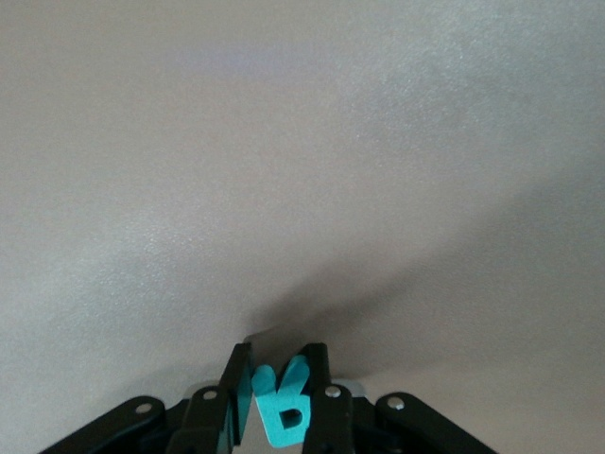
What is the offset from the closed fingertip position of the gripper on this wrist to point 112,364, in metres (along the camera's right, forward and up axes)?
(-0.077, 0.001, -0.002)

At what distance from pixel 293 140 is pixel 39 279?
0.129 m

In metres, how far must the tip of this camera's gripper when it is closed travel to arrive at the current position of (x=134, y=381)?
0.067

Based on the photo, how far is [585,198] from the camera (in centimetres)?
13.9

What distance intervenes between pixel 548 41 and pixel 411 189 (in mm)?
73

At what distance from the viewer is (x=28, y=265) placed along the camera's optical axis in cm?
16.2

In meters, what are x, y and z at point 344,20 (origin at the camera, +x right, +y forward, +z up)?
(0.015, 0.140, 0.080)

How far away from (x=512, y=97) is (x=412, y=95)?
37 mm

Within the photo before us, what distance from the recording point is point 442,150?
0.466 ft

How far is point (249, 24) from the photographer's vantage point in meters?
0.143

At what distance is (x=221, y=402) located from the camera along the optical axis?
112 mm

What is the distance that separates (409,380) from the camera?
15.4cm

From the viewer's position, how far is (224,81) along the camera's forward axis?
0.480 ft

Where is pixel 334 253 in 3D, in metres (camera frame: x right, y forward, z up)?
(0.012, 0.151, -0.010)

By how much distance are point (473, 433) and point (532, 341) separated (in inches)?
1.85

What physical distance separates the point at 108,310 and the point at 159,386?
1.62 inches

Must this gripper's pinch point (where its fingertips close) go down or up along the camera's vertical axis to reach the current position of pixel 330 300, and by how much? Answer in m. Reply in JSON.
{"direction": "up", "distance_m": 0.030}

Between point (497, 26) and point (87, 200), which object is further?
point (87, 200)

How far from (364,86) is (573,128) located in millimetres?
80

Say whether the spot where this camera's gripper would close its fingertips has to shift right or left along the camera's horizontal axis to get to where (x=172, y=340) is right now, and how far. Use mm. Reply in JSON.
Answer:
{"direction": "left", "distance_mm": 48}

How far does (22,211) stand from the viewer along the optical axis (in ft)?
0.521

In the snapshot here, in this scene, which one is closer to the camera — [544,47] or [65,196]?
[544,47]

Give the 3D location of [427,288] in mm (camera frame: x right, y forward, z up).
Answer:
(50, 149, -24)

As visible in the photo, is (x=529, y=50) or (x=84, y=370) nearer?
(x=529, y=50)

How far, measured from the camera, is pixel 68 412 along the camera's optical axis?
0.169 meters
